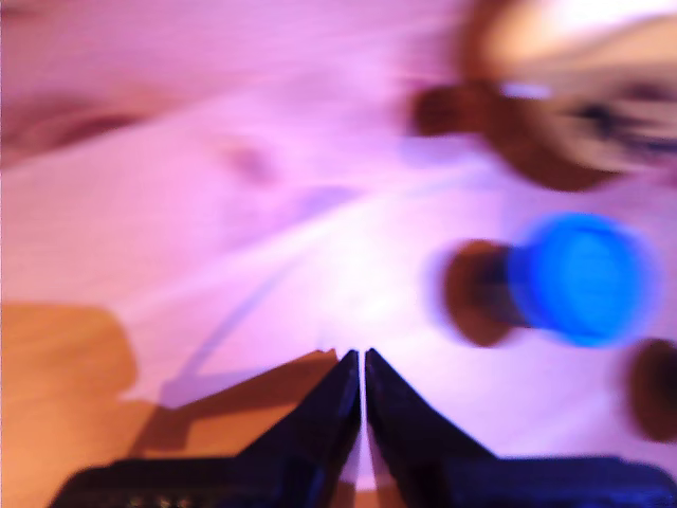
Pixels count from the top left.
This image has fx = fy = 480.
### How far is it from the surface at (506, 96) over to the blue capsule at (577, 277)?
0.084 m

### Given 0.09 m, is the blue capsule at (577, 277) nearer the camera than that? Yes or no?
no

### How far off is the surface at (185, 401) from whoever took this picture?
0.145 m

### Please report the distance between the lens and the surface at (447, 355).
0.166 m

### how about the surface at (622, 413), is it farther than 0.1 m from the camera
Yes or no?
yes

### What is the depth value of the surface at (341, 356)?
0.157 m

